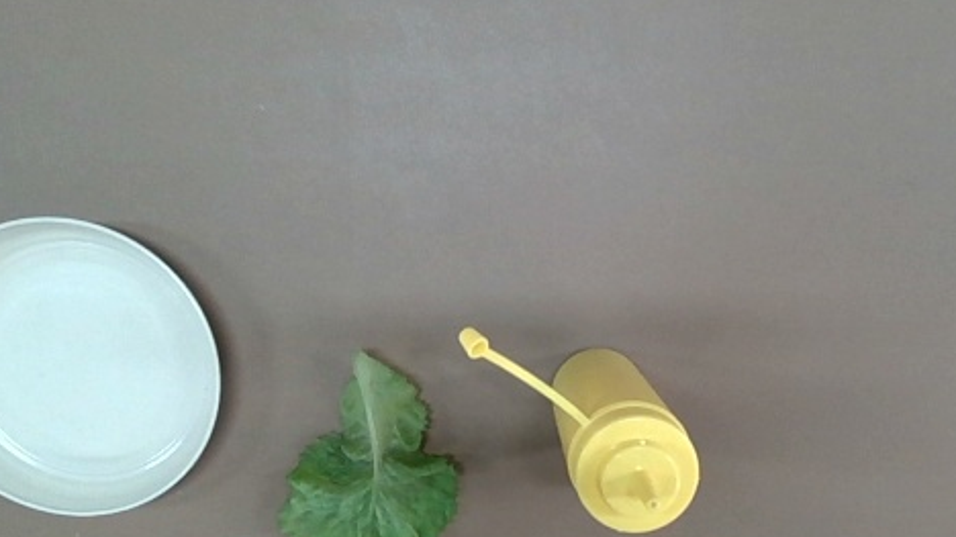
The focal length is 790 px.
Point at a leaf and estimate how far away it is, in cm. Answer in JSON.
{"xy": [370, 507], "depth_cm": 54.1}
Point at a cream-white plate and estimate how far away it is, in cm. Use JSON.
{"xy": [66, 372], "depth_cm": 53.0}
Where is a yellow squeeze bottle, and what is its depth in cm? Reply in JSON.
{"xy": [632, 460], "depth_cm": 37.8}
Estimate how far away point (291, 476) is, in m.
0.538
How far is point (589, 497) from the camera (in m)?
0.389
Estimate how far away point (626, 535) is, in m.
0.571
